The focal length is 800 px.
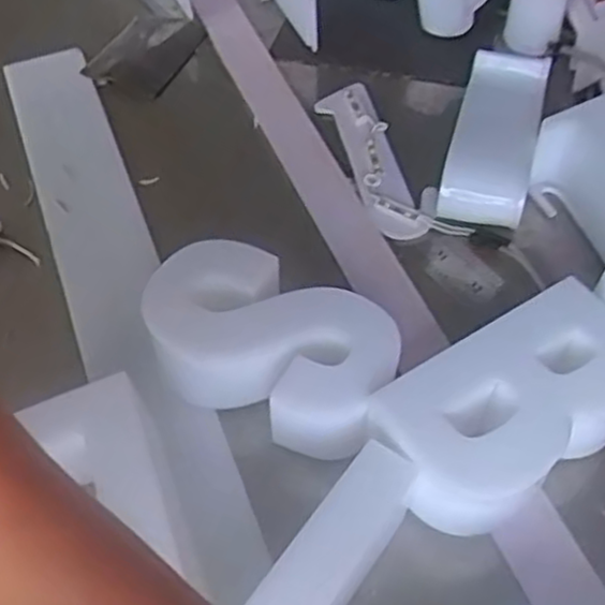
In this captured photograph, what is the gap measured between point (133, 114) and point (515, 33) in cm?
25.3

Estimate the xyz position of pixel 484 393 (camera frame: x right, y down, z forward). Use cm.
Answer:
(7.0, 3.5, 31.0)

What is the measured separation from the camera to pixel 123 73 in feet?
1.663

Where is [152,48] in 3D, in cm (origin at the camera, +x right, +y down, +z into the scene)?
(-9.8, -16.6, 51.9)

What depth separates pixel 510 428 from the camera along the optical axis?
0.303 m

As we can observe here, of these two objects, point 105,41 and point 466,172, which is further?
point 105,41

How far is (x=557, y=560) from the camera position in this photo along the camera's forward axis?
310 millimetres

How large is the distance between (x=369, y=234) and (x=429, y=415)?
14.1 cm

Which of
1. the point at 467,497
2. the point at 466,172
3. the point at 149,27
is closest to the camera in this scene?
the point at 467,497

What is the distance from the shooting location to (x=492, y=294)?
0.394m

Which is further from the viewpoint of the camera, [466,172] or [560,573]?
[466,172]

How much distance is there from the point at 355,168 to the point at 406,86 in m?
0.102

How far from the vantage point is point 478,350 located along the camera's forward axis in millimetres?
321

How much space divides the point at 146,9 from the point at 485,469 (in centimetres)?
41.9

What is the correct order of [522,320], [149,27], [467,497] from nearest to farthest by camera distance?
[467,497]
[522,320]
[149,27]

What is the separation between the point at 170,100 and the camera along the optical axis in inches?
19.74

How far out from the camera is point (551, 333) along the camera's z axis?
12.92 inches

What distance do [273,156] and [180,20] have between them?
0.476 ft

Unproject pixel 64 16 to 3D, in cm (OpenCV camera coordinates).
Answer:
(-16.9, -20.4, 56.6)

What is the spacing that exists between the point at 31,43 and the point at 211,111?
14.9 centimetres

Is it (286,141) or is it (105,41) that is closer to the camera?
(286,141)

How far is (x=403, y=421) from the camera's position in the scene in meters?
0.305

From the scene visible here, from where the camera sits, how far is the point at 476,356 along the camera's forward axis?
319 mm
